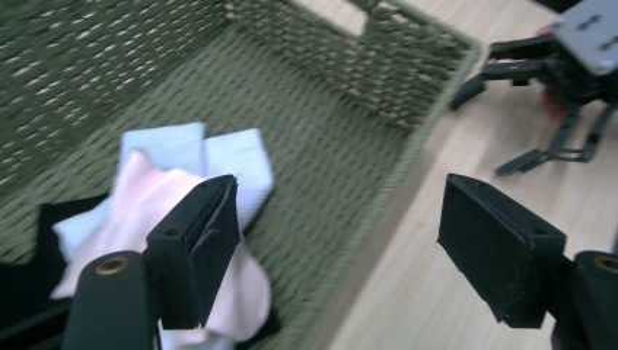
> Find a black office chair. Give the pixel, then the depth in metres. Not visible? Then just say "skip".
skip
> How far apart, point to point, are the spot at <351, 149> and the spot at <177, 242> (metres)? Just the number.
0.245
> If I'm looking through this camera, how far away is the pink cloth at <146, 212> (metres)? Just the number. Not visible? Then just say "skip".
0.204
